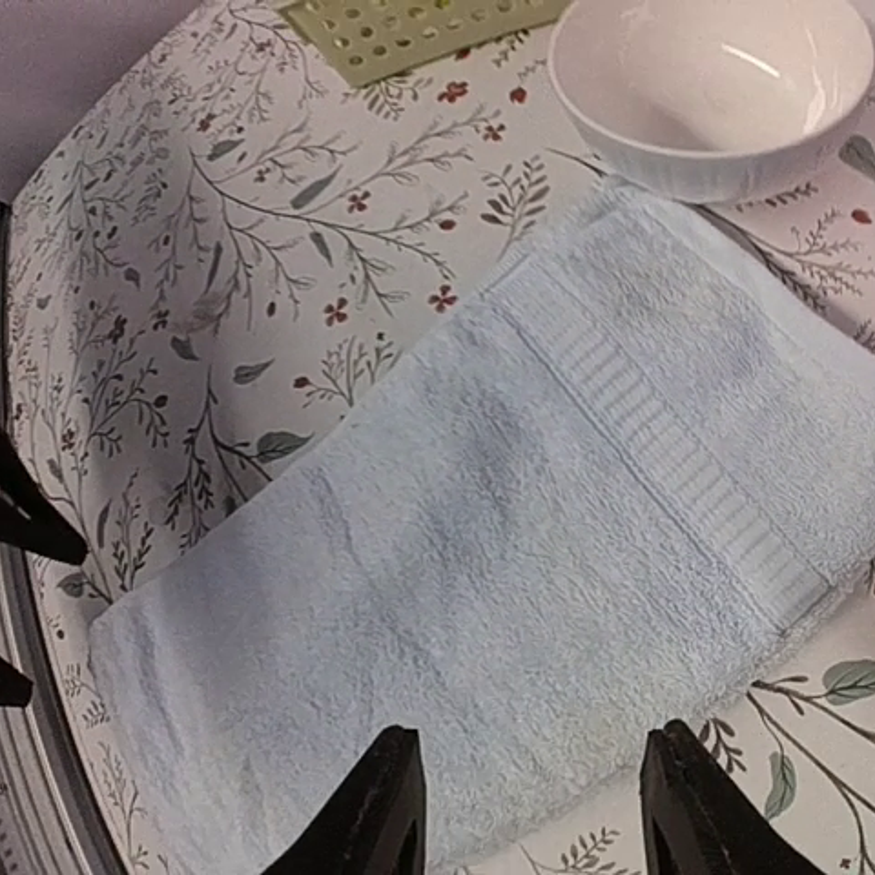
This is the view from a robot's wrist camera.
**Are the parallel jaws to the right of the green basket seen at (369, 37)? Write 1 for yes and 0 for no.**
1

**In this photo, with respect to the white bowl seen at (713, 101), does the green basket seen at (369, 37) appear left or right?**
left

**Down or up — which way should the gripper shift in the frame to approach the green basket seen at (369, 37)?**
up

**Does pushing the gripper 30 centimetres ahead make its fingertips overshoot the white bowl seen at (713, 101)? Write 1 for yes and 0 for no.**
1

